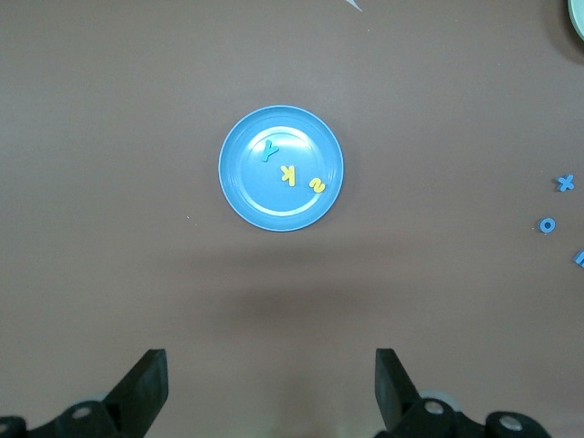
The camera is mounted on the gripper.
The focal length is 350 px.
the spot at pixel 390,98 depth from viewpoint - 56.5 cm.
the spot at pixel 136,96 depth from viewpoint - 56.4 cm.
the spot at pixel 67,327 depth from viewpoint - 62.2 cm.
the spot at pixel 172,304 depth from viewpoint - 61.5 cm.
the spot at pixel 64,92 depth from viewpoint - 56.3 cm.
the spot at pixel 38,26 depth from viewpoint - 54.9 cm.
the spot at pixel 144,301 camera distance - 61.5 cm.
